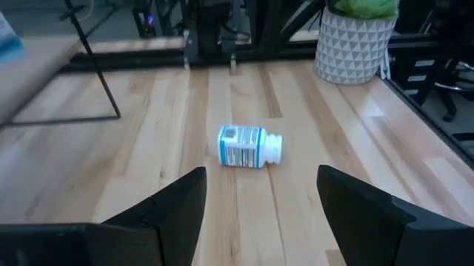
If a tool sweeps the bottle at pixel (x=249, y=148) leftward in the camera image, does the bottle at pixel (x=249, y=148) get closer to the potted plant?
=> no
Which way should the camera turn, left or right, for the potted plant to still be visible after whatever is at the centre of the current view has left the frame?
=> right
